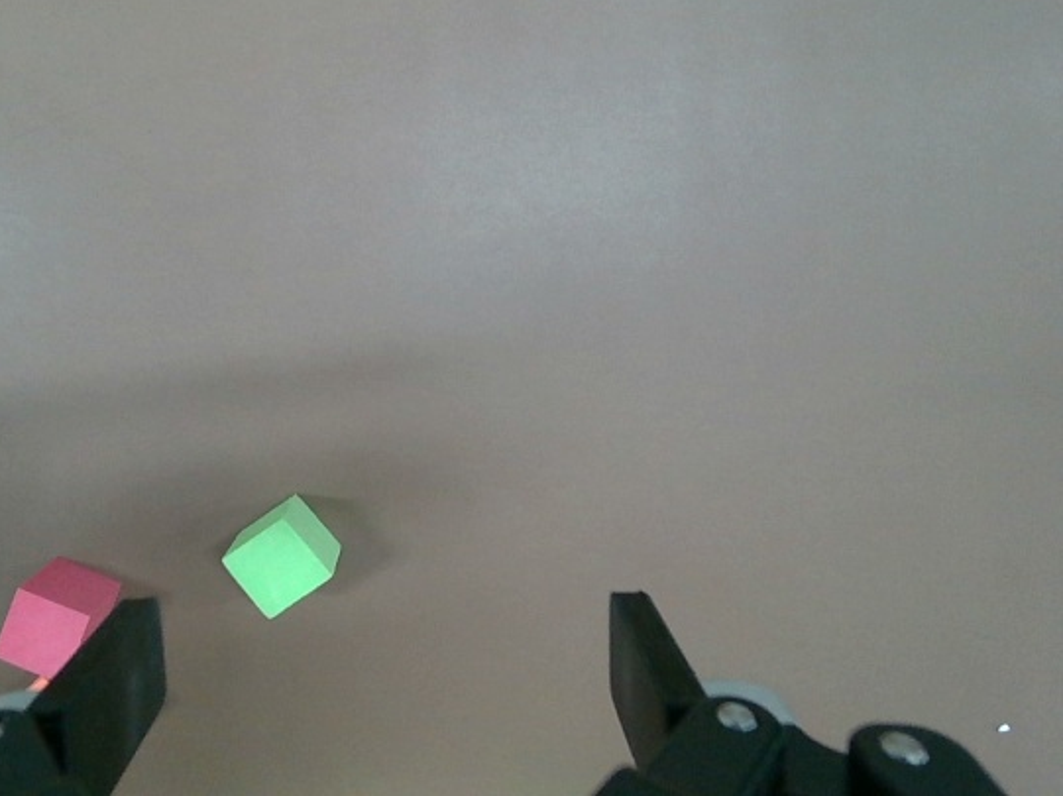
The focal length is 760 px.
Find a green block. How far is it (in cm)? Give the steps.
Position in the image: (281, 555)
Edge pixels: (242, 590), (323, 525)
Size in pixels = √((323 − 242)² + (590 − 525)²) = 104 px
Real size ≈ 7.7 cm
Depth = focal length × real size / size in pixels = 760 × 7.7 / 104 = 56.3 cm
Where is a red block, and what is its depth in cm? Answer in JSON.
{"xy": [57, 618], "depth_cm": 57.6}
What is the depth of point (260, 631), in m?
0.638
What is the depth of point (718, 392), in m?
0.615
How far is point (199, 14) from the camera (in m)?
0.585
